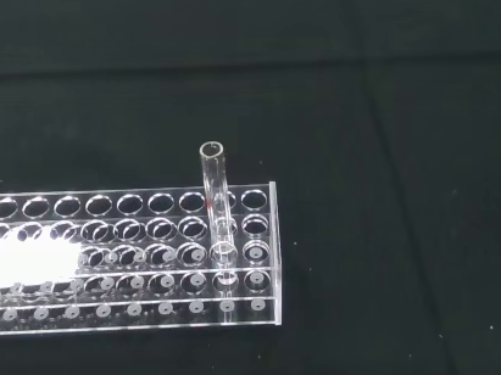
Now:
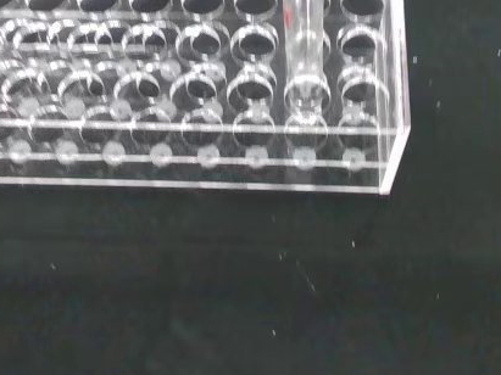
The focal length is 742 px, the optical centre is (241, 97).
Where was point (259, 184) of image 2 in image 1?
[198, 323]
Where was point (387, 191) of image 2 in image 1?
[279, 323]
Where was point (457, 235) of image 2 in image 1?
[324, 346]
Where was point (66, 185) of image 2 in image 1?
[70, 332]
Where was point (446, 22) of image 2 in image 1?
[314, 221]
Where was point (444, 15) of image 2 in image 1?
[312, 216]
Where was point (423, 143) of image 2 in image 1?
[301, 293]
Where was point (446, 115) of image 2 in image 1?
[315, 275]
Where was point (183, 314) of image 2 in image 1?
out of view
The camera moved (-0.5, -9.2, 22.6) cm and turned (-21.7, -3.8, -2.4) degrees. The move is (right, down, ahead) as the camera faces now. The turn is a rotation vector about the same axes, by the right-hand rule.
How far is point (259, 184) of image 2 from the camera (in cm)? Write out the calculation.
Same point in image 1: (198, 323)
Lens distortion: small
Corrected for the turn = (198, 323) rotated by (21.7, 3.8, 2.4) degrees = (245, 34)
Parallax in y = 34 - 184 = -150 px
Pixels from centre = 34 - 97 = -63 px
Depth = (focal length * move down - pixels from centre * move ahead) / parallax = (742 * (-9.2) - (-63) * 22.6) / (-150) = (-6826.4 - (-1423.8)) / (-150) = -5402.6 / (-150) = 36.0 cm
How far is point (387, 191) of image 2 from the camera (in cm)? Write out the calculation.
Same point in image 1: (279, 323)
Lens distortion: small
Corrected for the turn = (279, 323) rotated by (21.7, 3.8, 2.4) degrees = (323, 38)
Parallax in y = 38 - 191 = -153 px
Pixels from centre = 38 - 97 = -59 px
Depth = (focal length * move down - pixels from centre * move ahead) / parallax = (742 * (-9.2) - (-59) * 22.6) / (-153) = (-6826.4 - (-1333.4)) / (-153) = -5493 / (-153) = 35.9 cm
